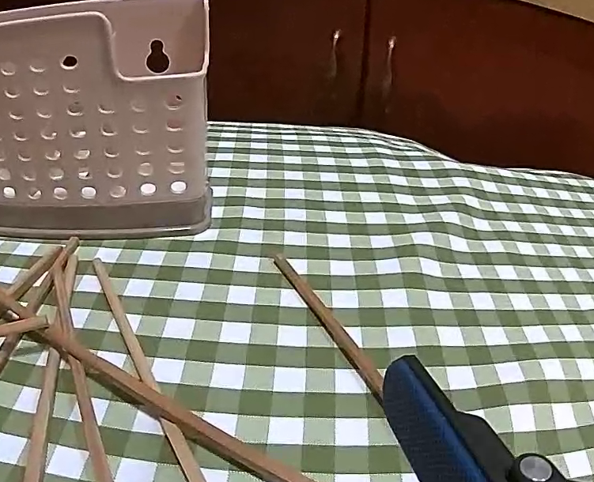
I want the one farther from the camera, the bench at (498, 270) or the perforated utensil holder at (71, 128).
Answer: the bench
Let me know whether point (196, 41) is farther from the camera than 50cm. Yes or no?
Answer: no
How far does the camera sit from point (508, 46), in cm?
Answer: 52.6cm
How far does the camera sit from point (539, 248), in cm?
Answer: 33.4cm
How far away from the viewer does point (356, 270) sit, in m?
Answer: 0.294m
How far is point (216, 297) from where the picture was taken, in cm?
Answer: 26.3cm
